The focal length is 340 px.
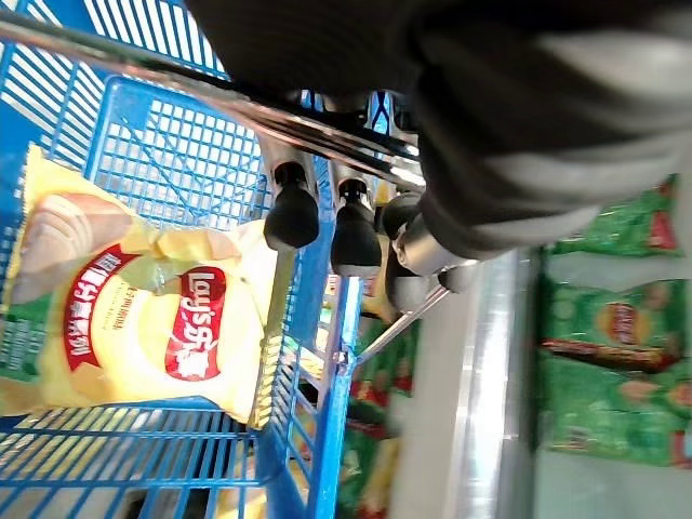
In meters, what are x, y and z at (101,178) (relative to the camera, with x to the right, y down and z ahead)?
(-0.256, -0.101, 0.344)

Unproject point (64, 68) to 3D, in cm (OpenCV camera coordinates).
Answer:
(-24.7, -18.0, 28.7)

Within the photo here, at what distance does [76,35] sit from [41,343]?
237mm

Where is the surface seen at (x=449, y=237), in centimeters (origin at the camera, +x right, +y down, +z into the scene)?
(2.3, -1.0, 8.1)

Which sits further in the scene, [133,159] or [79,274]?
[133,159]

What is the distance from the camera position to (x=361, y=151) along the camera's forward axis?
0.104m

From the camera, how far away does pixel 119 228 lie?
0.860 ft

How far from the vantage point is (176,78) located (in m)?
0.092

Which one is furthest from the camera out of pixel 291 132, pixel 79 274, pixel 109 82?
pixel 109 82

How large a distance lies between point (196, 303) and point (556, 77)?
270 mm

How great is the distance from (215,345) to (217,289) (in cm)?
4.5

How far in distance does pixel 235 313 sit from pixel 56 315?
119 millimetres

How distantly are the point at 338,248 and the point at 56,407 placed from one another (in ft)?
0.869

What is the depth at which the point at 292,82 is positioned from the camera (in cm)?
7.6

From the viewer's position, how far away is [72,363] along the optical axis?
242 millimetres

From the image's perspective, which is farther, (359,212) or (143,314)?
(143,314)

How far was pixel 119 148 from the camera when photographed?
1.157 feet

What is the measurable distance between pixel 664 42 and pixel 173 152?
0.419 m

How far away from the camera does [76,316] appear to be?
0.789 feet

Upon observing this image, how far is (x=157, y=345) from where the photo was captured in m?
0.256

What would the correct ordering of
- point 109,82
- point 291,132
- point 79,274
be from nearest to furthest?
point 291,132 → point 79,274 → point 109,82

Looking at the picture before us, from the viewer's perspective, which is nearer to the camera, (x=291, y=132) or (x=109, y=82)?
(x=291, y=132)

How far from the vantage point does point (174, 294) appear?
25.9 cm
